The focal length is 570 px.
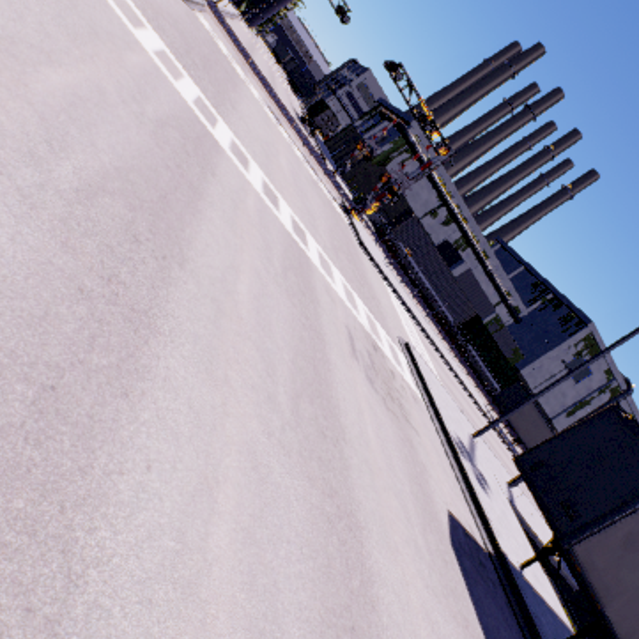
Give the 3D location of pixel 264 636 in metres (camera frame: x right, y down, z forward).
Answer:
(-0.38, 2.44, 4.62)

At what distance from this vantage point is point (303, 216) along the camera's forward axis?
20.3 meters

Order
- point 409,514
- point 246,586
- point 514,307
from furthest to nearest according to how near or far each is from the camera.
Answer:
1. point 514,307
2. point 409,514
3. point 246,586

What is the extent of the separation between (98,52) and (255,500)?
8.36 metres

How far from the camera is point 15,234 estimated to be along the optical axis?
16.5 ft

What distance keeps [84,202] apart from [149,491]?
11.0 ft

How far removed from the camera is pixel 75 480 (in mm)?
3969

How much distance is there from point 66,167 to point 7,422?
12.0 ft

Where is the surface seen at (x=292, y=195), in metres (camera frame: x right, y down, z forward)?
(-0.83, -4.64, 21.19)

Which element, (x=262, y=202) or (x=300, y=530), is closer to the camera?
(x=300, y=530)

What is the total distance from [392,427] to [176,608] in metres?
9.07

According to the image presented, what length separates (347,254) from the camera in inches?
1016

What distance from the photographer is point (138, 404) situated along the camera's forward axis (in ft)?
16.6

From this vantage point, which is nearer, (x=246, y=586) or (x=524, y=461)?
(x=246, y=586)

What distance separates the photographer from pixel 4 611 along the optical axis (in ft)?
10.1

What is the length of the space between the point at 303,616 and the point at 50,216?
14.1ft

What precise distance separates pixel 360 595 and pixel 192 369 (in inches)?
122

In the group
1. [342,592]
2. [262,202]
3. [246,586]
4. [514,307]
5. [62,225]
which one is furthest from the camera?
[514,307]

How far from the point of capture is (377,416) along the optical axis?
478 inches

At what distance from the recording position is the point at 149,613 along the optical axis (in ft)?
12.5

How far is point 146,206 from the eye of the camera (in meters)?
7.87

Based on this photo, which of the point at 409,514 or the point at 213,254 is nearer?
the point at 213,254

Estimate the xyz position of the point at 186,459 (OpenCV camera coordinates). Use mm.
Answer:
(-1082, 1181, 5163)
